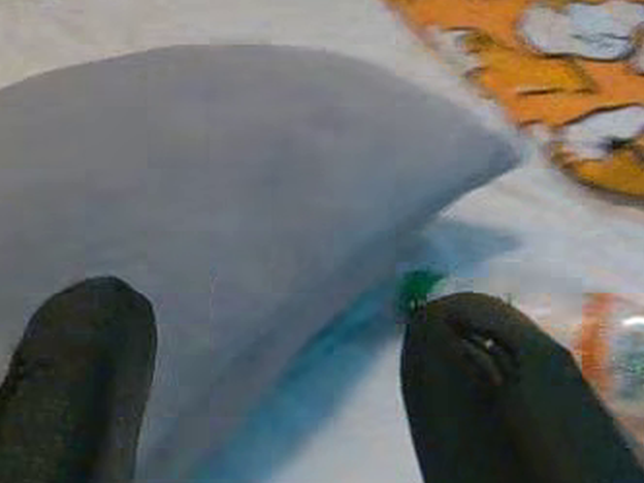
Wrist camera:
**Question:** Please compare the surface at (x=538, y=280) and the surface at (x=340, y=229) and say which is nearer to the camera.
[A] the surface at (x=538, y=280) [B] the surface at (x=340, y=229)
**Answer:** B

**Question:** Please compare the surface at (x=594, y=255) and the surface at (x=441, y=179) and say which is nearer to the camera.
[A] the surface at (x=594, y=255) [B] the surface at (x=441, y=179)
**Answer:** B

**Question:** Please compare the surface at (x=363, y=243) and the surface at (x=596, y=0) and say which is nearer to the camera.
[A] the surface at (x=363, y=243) [B] the surface at (x=596, y=0)
**Answer:** A

**Question:** what is distance of the surface at (x=220, y=480) to the camera
[A] 86 millimetres [B] 345 millimetres [C] 173 millimetres [D] 43 millimetres
**Answer:** B

